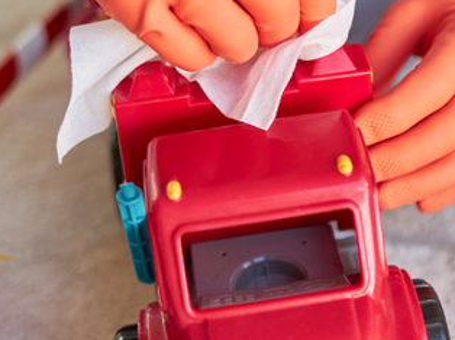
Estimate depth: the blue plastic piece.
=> 600 millimeters
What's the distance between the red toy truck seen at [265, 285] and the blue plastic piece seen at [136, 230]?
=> 70 millimeters
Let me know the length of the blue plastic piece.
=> 50 millimeters
